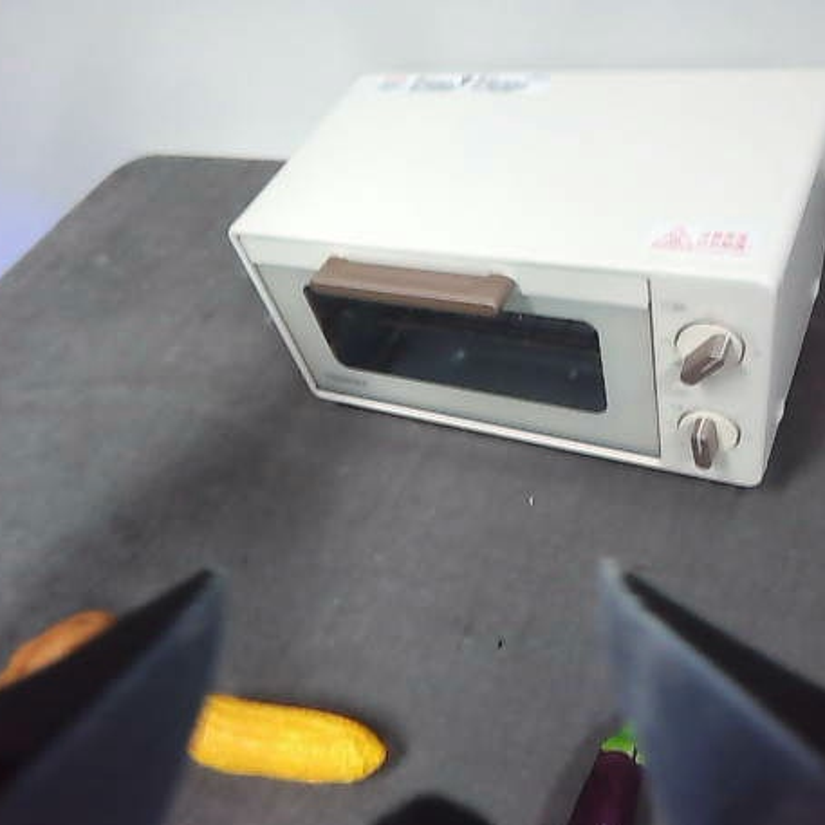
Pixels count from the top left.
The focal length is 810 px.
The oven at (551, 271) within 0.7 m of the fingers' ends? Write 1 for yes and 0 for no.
1
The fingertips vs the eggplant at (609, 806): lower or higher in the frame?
higher
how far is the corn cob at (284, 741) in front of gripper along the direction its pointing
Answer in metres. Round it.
0.29 m
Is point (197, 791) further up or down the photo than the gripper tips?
down
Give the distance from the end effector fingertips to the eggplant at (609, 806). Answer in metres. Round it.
0.37 m
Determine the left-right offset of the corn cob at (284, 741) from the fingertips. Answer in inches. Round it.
3 in to the left
